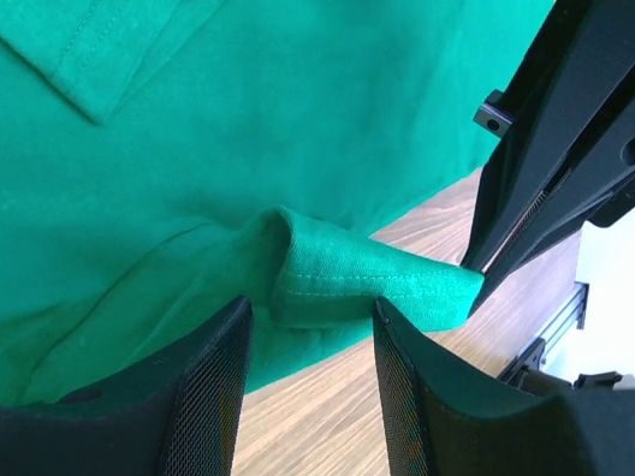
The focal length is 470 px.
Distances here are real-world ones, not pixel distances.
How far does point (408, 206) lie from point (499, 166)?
4.98 inches

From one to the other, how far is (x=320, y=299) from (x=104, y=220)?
90 mm

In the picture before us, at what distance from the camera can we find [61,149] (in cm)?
16.1

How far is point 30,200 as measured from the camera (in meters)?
0.157

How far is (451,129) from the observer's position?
36.0cm

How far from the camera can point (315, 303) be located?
144 millimetres

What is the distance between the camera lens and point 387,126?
0.298 meters

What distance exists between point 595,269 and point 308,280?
831mm

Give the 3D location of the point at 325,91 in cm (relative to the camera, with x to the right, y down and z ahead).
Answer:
(0.4, -7.7, 25.0)

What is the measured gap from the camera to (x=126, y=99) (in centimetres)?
17.3

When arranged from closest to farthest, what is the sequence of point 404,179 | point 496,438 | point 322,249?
point 496,438, point 322,249, point 404,179

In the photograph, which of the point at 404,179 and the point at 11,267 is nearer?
the point at 11,267

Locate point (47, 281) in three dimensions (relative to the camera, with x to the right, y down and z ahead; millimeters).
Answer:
(-94, 15, 164)

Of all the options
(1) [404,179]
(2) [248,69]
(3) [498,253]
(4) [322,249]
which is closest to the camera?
(4) [322,249]

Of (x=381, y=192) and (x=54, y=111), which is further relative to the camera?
(x=381, y=192)

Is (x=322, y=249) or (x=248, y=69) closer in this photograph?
(x=322, y=249)

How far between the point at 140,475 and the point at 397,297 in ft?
0.331

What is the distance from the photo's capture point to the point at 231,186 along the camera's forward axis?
0.711 feet

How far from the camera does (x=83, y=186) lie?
16.9 cm

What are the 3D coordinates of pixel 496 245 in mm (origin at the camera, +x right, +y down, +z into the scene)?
(66, 3, 171)

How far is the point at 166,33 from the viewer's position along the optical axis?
0.177m

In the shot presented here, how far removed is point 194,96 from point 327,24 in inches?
3.51

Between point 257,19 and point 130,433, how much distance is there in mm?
191
